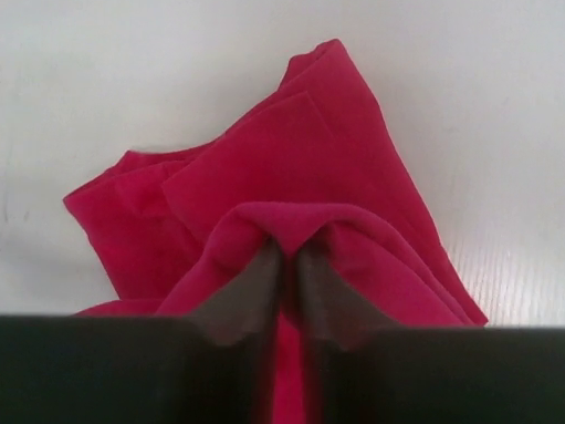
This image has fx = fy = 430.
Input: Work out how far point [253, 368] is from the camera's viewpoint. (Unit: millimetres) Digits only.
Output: 70
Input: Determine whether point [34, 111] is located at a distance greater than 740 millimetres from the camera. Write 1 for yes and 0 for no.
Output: 0
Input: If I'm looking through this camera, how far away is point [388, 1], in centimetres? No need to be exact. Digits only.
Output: 28
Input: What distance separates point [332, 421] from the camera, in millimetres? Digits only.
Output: 61
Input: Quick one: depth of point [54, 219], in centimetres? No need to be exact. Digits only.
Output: 33
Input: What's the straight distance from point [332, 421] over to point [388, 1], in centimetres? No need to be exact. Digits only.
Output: 28
